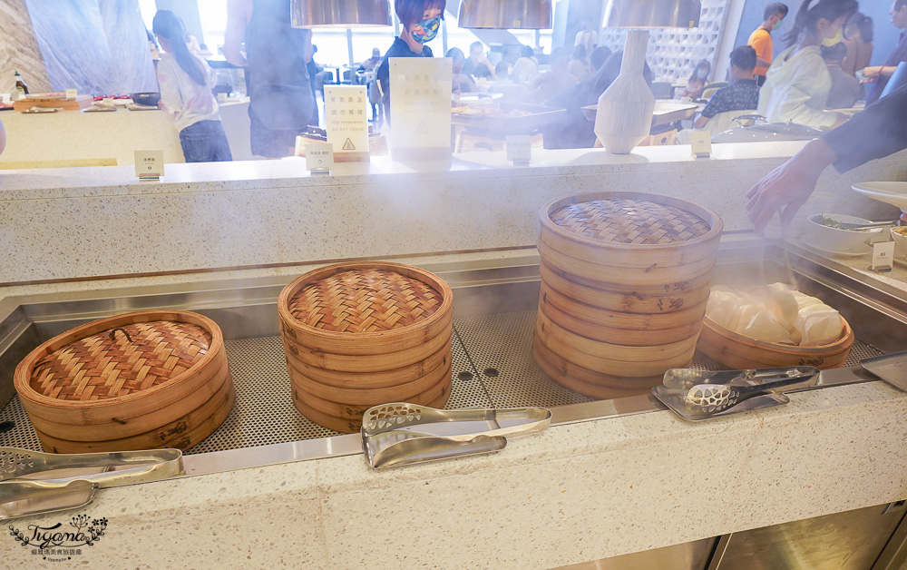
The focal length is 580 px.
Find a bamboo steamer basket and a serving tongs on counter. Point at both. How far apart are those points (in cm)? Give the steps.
Bamboo steamer basket: pixel (128, 383), depth ≈ 76.3 cm
Serving tongs on counter: pixel (443, 431), depth ≈ 77.2 cm
Difference in the image plane ≈ 41.8 cm
Depth difference = 77.2 - 76.3 = 0.9 cm
Distance = √(difference in the image plane² + depth difference²) = √(41.8² + 0.9²) = 41.8 cm
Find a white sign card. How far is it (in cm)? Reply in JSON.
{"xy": [420, 105], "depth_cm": 126.5}
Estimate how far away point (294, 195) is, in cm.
112.6
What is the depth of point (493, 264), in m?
1.198
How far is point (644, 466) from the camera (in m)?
0.816
